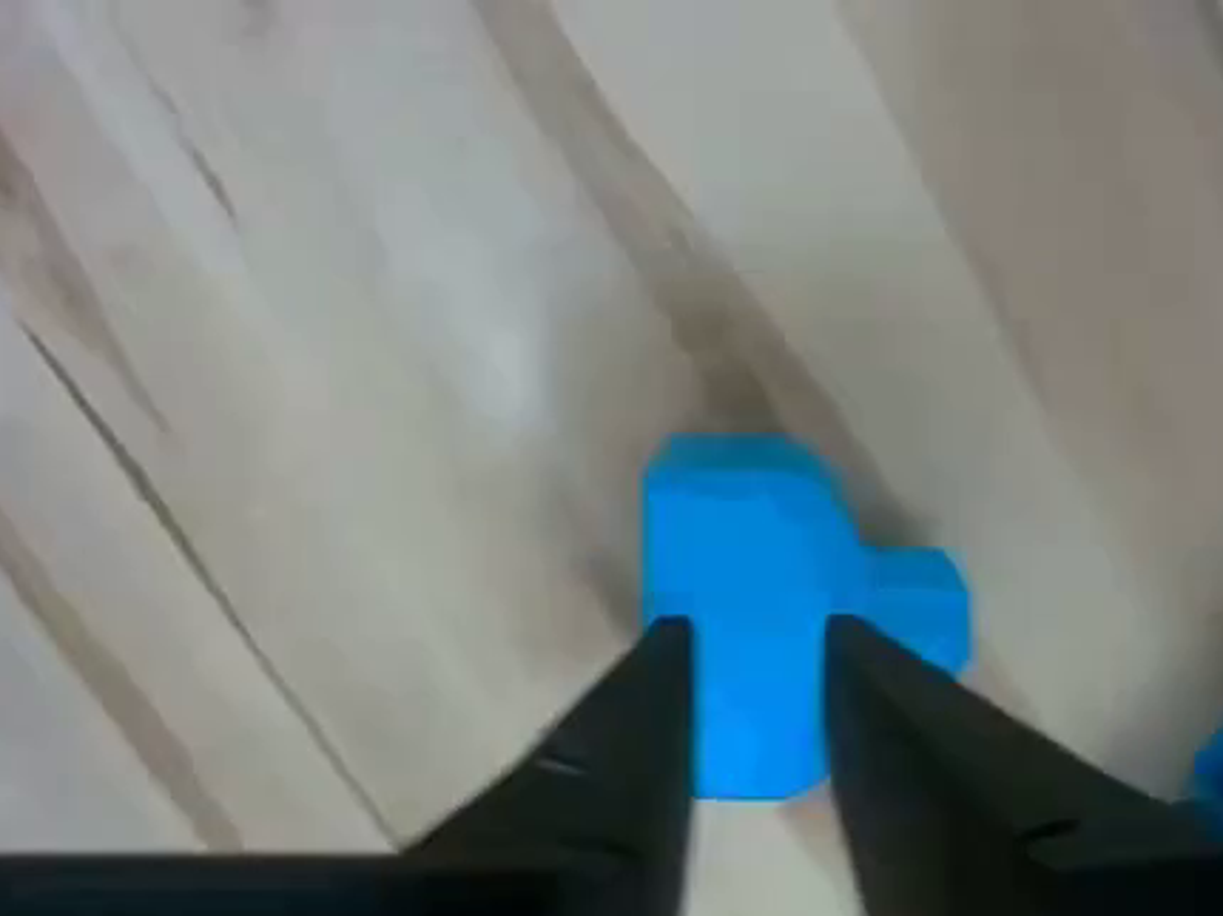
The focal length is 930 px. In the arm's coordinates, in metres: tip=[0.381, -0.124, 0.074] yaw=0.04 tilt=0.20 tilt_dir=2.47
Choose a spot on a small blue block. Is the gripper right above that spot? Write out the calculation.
Small blue block: at (746, 595)
Going straight down, the gripper lands at: (794, 575)
Error right in the image ≈ -0.007 m
Error up in the image ≈ -0.004 m
Image right, in the arm's axes = (cos(yaw), sin(yaw)) = (cos(0.04), sin(0.04)) = (0.999, 0.040)
Image up, in the arm's axes = (-sin(yaw), cos(yaw)) = (-0.040, 0.999)
Move = error right × image right + error up × image up = -0.007 × (0.999, 0.040) + (-0.004) × (-0.040, 0.999) = (-0.007, -0.004) m
Goal = tip + move = (0.381, -0.124) + (-0.007, -0.004) = (0.374, -0.128) m
Length of the move = √((-0.007)² + (-0.004)²) = 0.008 m
Lined up (within 0.02 m)? 0.008 < 0.02, so yes
